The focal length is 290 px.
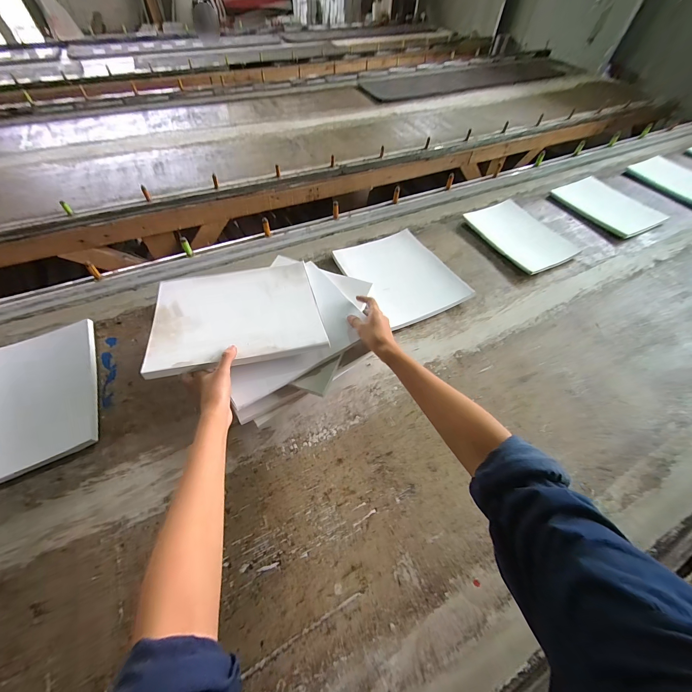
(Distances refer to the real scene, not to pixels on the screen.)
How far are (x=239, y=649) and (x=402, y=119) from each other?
6.022 ft

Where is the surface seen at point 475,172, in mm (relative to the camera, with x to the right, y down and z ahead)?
(607, -817, 1372)

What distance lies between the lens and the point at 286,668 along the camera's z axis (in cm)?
33.4

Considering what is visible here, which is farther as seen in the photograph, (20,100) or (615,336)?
(20,100)

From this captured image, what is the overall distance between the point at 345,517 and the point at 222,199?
40.34 inches

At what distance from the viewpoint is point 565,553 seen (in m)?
0.219

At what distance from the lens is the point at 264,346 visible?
1.523 ft

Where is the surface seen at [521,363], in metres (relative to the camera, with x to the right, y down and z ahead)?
(0.353, 0.035, 0.588)

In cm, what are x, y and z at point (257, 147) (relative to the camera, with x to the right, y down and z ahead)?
(-36.6, -82.0, 120.8)

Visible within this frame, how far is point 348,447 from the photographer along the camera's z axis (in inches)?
19.01

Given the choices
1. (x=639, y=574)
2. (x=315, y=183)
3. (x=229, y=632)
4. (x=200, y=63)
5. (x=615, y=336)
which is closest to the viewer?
(x=639, y=574)

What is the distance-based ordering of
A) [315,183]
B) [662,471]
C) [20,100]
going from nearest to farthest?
[662,471] < [315,183] < [20,100]

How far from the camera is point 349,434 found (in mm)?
496

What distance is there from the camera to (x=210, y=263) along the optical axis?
2.317 feet

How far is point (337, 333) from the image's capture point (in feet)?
1.702

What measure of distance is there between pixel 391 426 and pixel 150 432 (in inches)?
15.86

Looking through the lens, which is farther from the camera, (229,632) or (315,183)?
(315,183)

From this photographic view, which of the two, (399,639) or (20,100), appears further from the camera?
(20,100)

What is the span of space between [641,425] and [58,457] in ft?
3.182

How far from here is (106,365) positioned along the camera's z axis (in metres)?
0.546

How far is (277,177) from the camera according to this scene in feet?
3.337

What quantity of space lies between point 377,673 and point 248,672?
14.7cm

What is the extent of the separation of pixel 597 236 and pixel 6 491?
138.3cm
